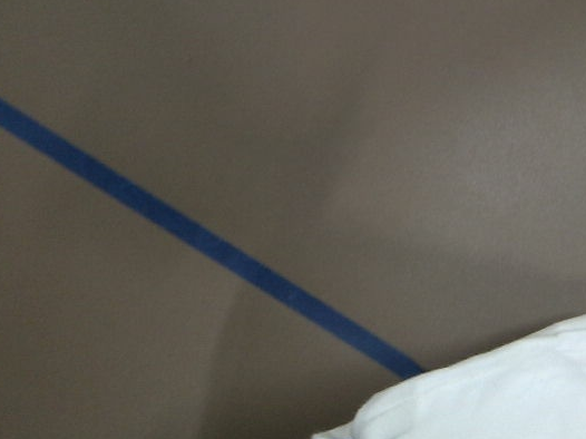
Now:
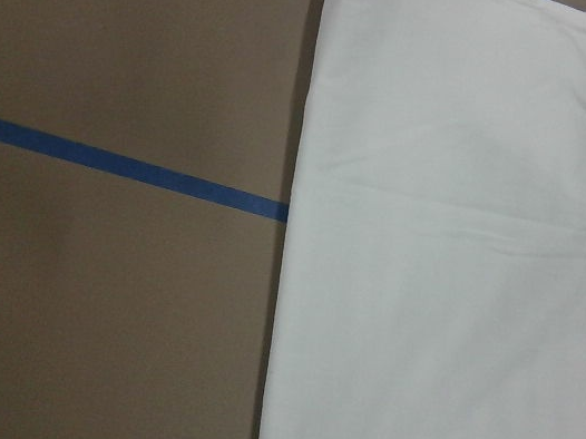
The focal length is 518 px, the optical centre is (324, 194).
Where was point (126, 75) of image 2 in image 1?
[192, 117]
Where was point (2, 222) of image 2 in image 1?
[14, 242]
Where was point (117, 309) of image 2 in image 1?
[100, 372]
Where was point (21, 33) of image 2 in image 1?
[99, 51]
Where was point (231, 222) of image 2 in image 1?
[256, 307]
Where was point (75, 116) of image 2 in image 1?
[125, 148]
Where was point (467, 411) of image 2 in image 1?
out of view
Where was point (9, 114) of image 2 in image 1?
[60, 130]
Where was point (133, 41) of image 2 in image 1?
[210, 84]
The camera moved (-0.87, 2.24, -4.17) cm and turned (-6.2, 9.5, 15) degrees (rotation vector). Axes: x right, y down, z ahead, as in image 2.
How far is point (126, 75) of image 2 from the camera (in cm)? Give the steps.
Match in image 1: (192, 117)
Lens distortion: small
With the camera's turn undone = (192, 117) rotated by (6.2, -9.5, -15) degrees = (68, 104)
Shift in x = 68 - 126 = -58 px
Pixels from centre = 68 - 324 = -256 px
Depth = (focal length * move right - pixels from centre * move ahead) / shift = (518 * (-0.87) - (-256) * (-4.17)) / (-58) = (-450.66 - 1067.52) / (-58) = -1518.18 / (-58) = 26.2 cm
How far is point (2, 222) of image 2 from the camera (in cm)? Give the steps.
Match in image 1: (14, 242)
Lens distortion: small
With the camera's turn undone = (14, 242) rotated by (6.2, -9.5, -15) degrees = (-91, 288)
Shift in x = -91 - 2 = -93 px
Pixels from centre = -91 - 324 = -415 px
Depth = (focal length * move right - pixels from centre * move ahead) / shift = (518 * (-0.87) - (-415) * (-4.17)) / (-93) = (-450.66 - 1730.55) / (-93) = -2181.21 / (-93) = 23.5 cm
